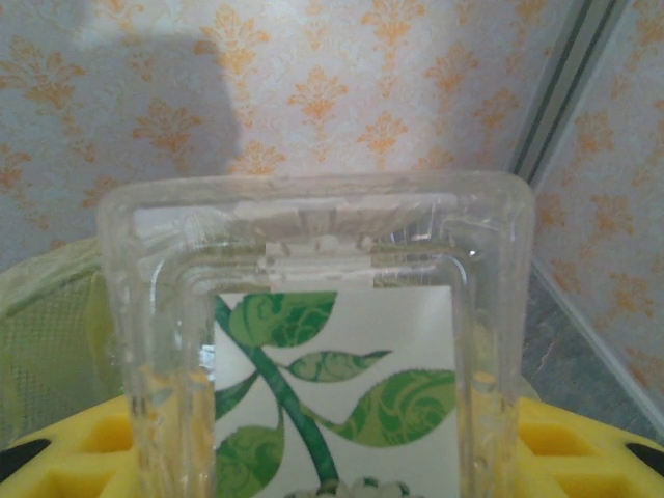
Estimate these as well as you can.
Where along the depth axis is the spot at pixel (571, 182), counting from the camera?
50 centimetres.

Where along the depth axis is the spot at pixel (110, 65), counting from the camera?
31 centimetres.

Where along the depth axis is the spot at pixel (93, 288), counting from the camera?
20 centimetres.

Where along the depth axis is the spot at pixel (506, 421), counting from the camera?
6 centimetres.

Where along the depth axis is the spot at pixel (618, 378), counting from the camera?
43 centimetres.

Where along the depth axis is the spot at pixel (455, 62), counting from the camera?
41 centimetres.

